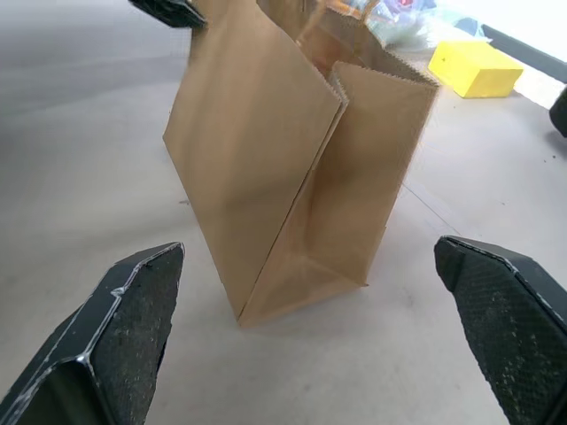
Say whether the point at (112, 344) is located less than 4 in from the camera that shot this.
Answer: yes
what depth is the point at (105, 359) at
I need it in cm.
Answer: 6.0 cm, roughly.
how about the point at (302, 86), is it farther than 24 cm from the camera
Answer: no
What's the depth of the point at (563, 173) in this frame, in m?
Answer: 0.376 m.
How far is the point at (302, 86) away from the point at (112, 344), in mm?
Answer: Best guess: 133 mm.
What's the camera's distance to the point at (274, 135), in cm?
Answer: Approximately 17.2 cm.
